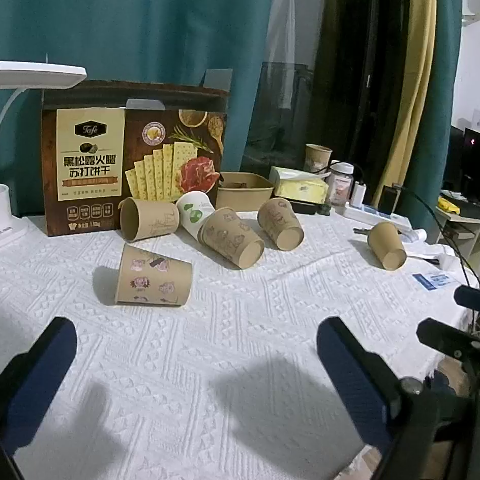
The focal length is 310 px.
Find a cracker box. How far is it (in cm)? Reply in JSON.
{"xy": [135, 158], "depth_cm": 50.9}
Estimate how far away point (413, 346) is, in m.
0.33
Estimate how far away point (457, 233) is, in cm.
107.5
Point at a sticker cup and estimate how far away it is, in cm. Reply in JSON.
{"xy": [154, 276], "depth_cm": 34.9}
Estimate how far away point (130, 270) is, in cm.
34.2
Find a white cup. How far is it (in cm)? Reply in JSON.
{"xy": [196, 211], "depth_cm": 53.0}
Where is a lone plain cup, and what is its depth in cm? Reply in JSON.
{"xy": [386, 245], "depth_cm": 50.5}
